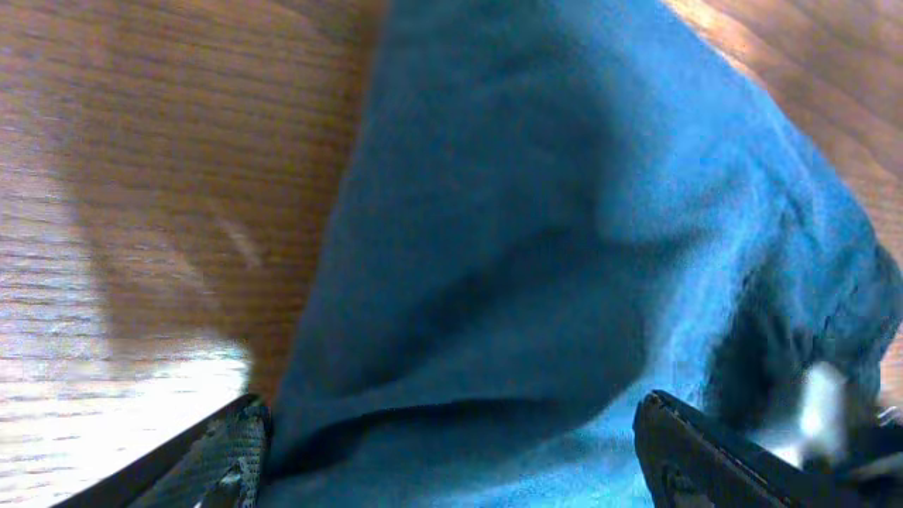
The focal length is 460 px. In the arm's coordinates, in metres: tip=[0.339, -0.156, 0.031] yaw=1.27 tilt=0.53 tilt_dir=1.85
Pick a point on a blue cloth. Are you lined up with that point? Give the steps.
Blue cloth: pixel (566, 242)
Going straight down, the gripper lands at: (404, 365)
Gap right in the picture ≈ 0.052 m
Gap up in the picture ≈ 0.030 m
Picture right, in the arm's axes = (cos(yaw), sin(yaw)) = (cos(1.27), sin(1.27)) = (0.296, 0.955)
Picture up, in the arm's axes = (-sin(yaw), cos(yaw)) = (-0.955, 0.296)
Move = gap right × picture right + gap up × picture up = 0.052 × (0.296, 0.955) + 0.030 × (-0.955, 0.296) = (-0.013, 0.059) m
New position = tip + move = (0.339, -0.156) + (-0.013, 0.059) = (0.326, -0.097) m
Length of the move = √((-0.013)² + 0.059²) = 0.060 m
Lined up (within 0.02 m)? 0.060 ≥ 0.02, so no
